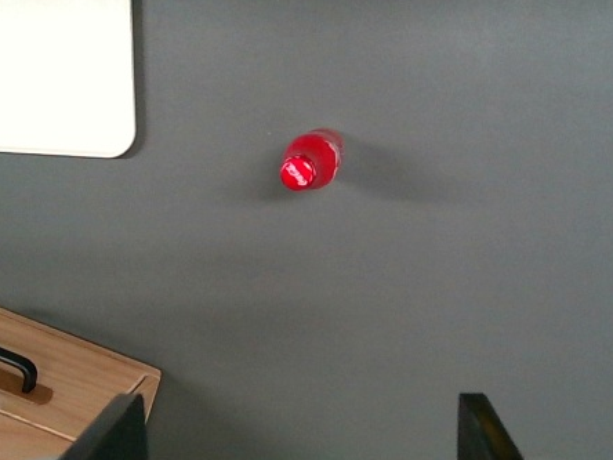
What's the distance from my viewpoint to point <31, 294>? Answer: 68.6 cm.
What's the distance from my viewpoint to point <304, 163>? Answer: 42.1 cm.
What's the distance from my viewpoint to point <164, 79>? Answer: 59.9 cm.
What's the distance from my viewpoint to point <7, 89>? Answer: 62.5 cm.
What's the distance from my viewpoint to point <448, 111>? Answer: 56.8 cm.
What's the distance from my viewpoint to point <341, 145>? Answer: 57.7 cm.
